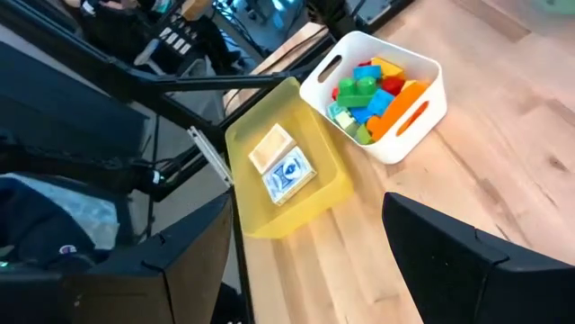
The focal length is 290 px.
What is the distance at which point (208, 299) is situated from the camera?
0.08 m

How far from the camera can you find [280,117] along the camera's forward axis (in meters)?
0.60

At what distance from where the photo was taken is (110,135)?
2.97 meters

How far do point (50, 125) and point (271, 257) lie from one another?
9.460 ft

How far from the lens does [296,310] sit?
1.392 feet

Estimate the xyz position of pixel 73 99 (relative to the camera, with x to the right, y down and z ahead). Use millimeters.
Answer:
(-2051, -580, 2784)

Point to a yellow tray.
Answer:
[328,193]

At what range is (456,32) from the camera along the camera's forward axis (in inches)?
17.64

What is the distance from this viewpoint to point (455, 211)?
34.9 centimetres

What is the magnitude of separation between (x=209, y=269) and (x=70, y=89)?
11.508ft

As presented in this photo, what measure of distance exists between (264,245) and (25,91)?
9.877ft

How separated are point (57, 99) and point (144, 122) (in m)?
0.88

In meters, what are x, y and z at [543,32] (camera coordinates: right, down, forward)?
(0.329, -0.162, 0.371)

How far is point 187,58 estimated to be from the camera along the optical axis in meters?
1.81

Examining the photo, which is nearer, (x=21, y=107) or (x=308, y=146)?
(x=308, y=146)

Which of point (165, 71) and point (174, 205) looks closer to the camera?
point (165, 71)

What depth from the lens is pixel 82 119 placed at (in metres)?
2.77

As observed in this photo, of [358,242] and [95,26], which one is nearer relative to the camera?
[358,242]

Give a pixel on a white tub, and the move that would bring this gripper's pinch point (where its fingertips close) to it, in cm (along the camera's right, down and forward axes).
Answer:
[409, 118], offset (14.3, -7.0, 25.5)
